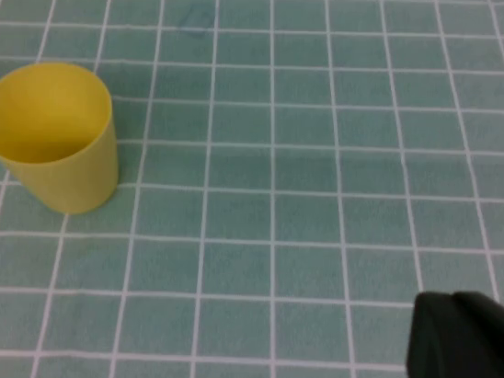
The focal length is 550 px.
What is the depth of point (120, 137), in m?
0.428
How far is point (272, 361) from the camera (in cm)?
34.9
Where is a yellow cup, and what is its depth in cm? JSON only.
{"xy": [53, 139], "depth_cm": 40.2}
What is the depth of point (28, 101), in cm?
36.5
